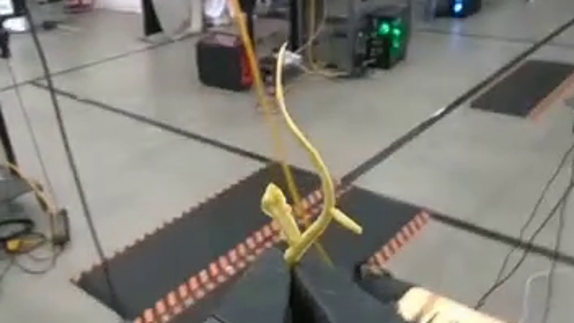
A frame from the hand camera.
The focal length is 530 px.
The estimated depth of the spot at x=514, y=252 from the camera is 248.6 centimeters.
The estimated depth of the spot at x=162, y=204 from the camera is 284.4 centimeters.
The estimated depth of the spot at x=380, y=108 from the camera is 410.5 centimeters.
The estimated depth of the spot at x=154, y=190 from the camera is 300.3 centimeters.
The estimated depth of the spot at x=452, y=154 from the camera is 339.3 centimeters.
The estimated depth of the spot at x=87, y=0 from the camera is 649.1 centimeters.
